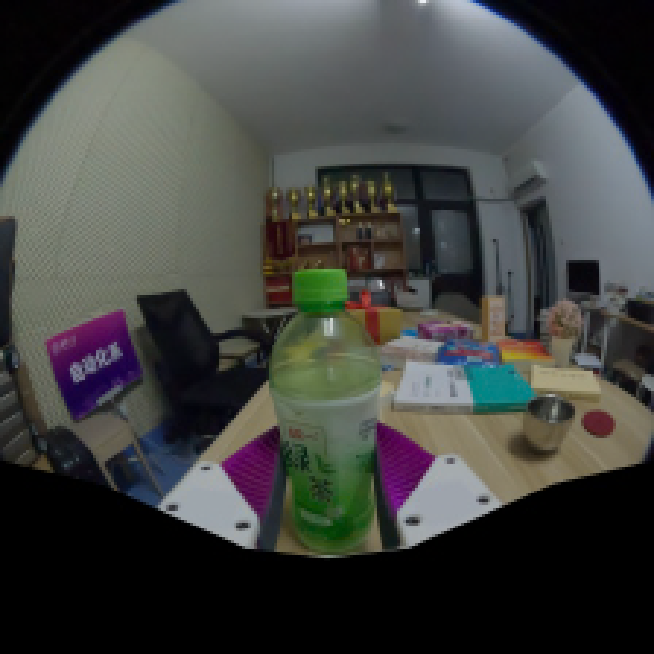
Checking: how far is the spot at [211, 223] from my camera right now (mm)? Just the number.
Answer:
1977
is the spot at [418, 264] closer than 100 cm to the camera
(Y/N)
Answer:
N
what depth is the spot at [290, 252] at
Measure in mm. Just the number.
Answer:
3216
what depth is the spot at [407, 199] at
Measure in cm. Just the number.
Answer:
318.8
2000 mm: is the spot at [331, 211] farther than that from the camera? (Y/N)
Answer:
Y
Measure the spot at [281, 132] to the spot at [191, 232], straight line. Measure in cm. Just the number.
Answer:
201.1
